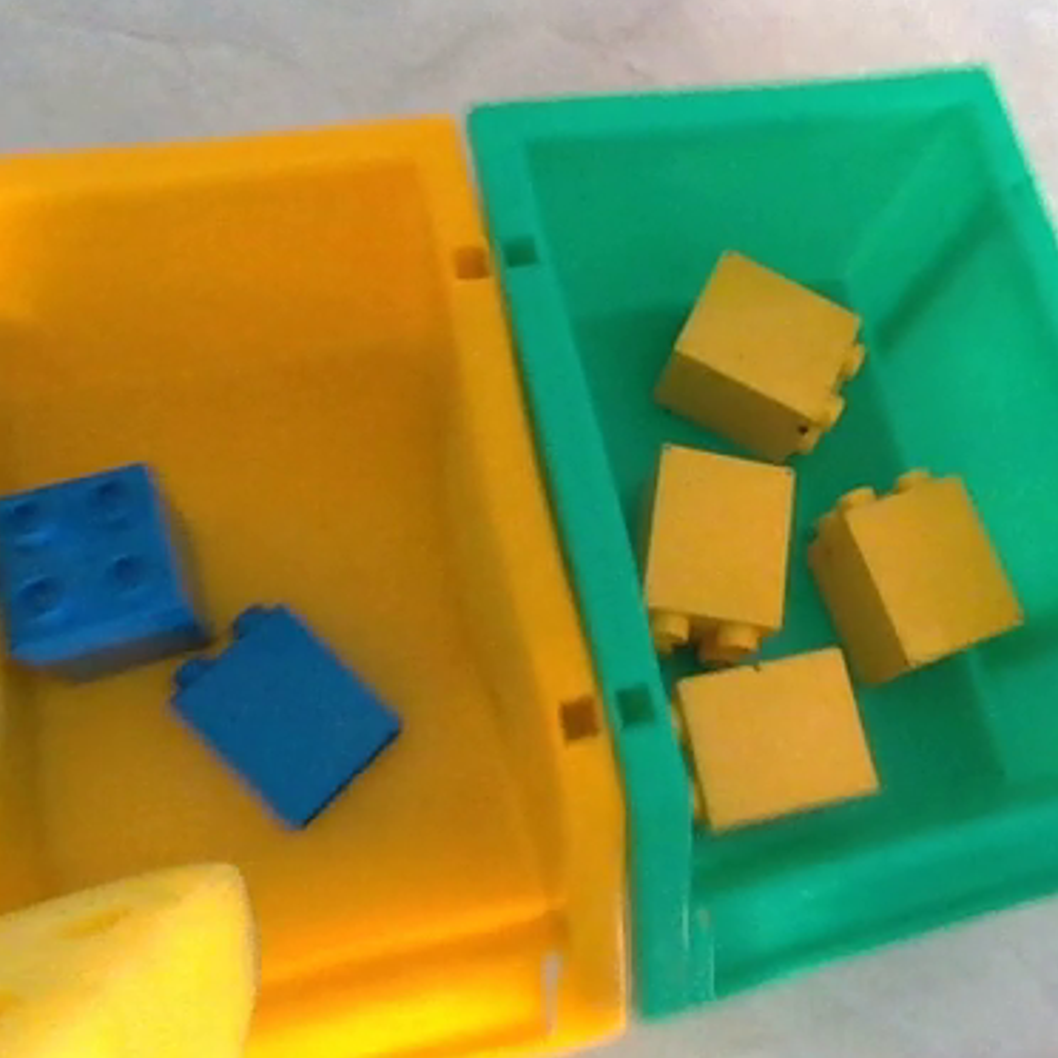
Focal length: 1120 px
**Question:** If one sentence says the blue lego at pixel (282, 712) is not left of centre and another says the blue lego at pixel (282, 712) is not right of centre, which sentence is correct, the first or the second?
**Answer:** The second.

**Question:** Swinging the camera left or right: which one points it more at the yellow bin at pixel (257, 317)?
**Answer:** Left.

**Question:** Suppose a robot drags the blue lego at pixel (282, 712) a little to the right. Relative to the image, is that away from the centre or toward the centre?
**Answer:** Toward the centre.

